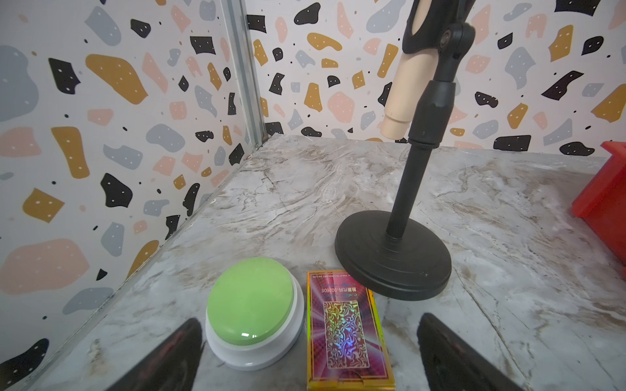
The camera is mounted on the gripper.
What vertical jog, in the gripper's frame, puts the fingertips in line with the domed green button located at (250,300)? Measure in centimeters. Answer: Down by 5.4 cm.
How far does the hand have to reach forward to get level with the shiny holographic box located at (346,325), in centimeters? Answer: 5.4 cm.
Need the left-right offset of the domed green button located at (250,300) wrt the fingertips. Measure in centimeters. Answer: Left by 4.6 cm.
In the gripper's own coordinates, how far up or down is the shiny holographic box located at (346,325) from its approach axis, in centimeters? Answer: Down by 6.9 cm.
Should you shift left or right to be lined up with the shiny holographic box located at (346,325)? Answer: Right.
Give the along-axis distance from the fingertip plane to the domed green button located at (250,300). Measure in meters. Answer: 0.066 m.
